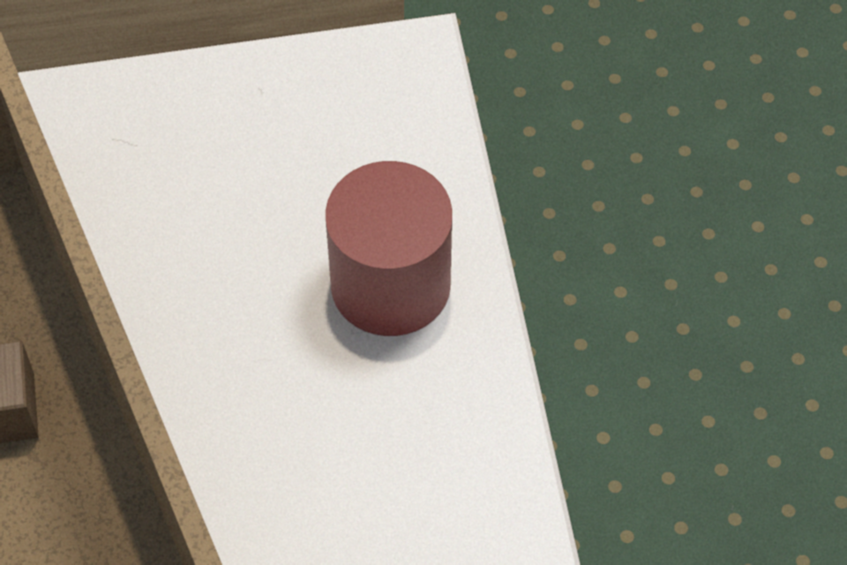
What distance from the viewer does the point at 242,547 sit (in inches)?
26.84

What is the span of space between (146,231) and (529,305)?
928mm

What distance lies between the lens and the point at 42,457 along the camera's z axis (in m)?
0.696

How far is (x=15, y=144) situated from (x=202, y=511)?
162 millimetres

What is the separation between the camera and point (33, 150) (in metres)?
0.675

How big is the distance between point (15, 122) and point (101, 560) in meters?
0.154

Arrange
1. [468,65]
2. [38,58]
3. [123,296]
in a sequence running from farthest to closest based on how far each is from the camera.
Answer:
1. [468,65]
2. [38,58]
3. [123,296]

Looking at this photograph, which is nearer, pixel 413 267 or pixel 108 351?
pixel 108 351

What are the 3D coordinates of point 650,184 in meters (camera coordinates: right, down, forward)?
(0.198, -0.086, 1.716)

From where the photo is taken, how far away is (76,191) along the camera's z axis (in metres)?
0.756

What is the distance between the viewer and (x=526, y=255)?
5.508ft

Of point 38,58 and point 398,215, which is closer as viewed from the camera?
point 398,215

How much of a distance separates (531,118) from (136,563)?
1.120 meters

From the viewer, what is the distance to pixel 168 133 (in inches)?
30.31

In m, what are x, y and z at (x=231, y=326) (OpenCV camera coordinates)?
(-0.071, 0.016, 0.726)

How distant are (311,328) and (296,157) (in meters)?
0.077

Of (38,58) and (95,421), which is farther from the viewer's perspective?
(38,58)

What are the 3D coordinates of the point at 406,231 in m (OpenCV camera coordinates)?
(-0.006, -0.018, 0.689)

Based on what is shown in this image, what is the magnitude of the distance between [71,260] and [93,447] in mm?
80

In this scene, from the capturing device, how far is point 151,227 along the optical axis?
2.454 ft

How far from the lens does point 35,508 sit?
686 millimetres

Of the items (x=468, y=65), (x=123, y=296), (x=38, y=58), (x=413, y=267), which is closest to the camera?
(x=413, y=267)

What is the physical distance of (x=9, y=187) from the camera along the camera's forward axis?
2.473ft
